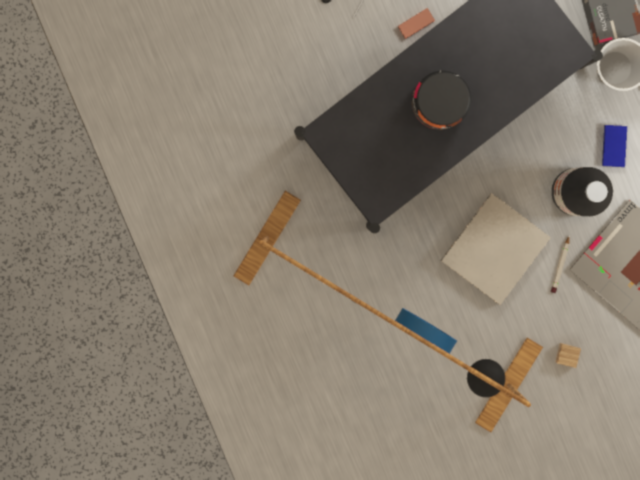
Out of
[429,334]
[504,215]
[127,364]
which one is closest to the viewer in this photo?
[429,334]

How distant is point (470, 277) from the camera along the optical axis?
376.3cm

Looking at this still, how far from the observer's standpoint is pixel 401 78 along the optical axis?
3534mm

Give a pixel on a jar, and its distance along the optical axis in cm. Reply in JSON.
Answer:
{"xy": [441, 100], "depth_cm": 342.3}

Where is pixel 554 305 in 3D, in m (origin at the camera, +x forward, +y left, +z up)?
(3.795, -0.374, -0.105)

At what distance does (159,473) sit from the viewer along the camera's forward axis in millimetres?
4614

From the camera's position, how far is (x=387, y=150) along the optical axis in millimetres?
3536

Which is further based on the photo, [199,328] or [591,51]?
[199,328]

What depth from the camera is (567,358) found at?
376.5 centimetres

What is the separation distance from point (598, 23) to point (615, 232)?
335mm

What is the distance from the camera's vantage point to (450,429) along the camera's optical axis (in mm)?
3799

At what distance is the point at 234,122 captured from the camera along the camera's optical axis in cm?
378.9

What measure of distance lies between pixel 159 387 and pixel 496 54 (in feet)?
4.408

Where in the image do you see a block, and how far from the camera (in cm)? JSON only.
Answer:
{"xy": [416, 23], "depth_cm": 376.5}

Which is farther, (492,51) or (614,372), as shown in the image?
(614,372)

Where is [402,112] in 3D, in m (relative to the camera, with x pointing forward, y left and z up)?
(3.535, -0.123, 0.190)

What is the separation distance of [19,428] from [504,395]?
1211 mm

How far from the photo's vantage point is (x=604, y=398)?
3798mm

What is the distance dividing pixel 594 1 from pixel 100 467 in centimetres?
148.7
